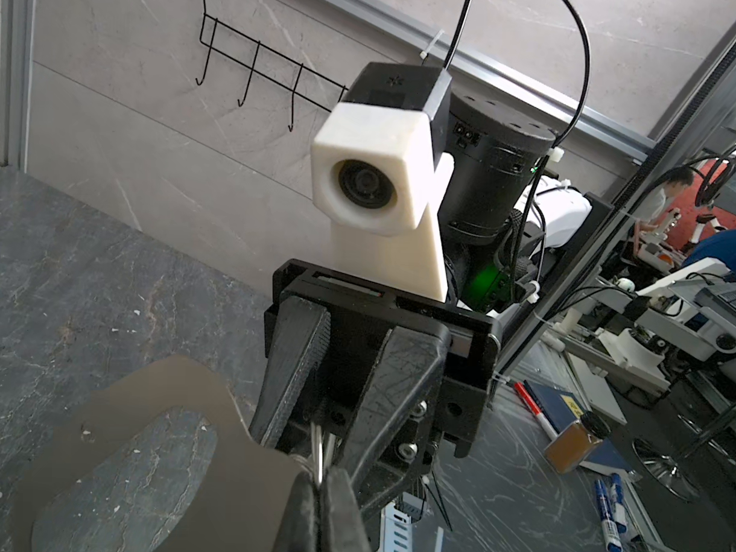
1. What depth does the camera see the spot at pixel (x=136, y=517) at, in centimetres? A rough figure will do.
38
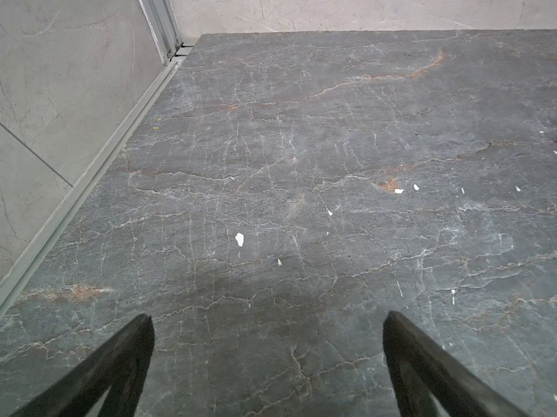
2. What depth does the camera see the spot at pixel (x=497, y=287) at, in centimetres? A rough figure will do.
15
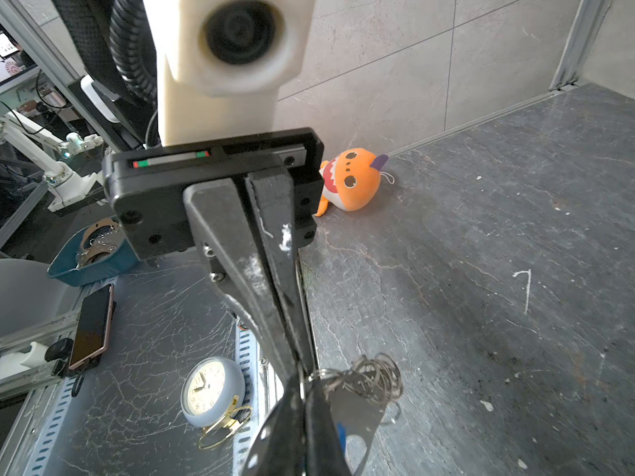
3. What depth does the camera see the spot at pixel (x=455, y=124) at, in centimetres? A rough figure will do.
72
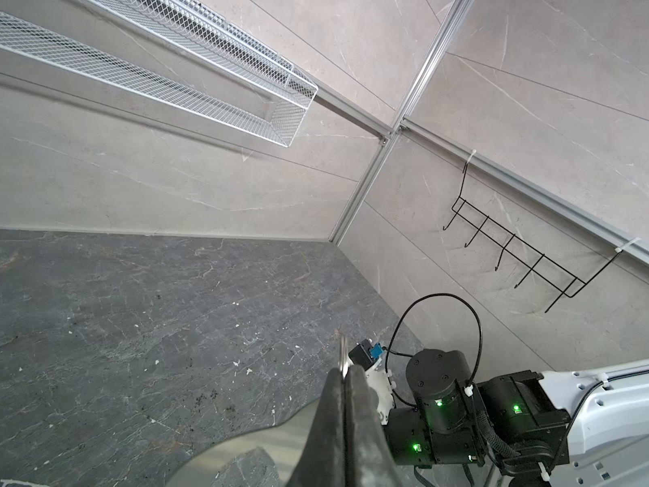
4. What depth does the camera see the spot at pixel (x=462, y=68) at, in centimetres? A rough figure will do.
76
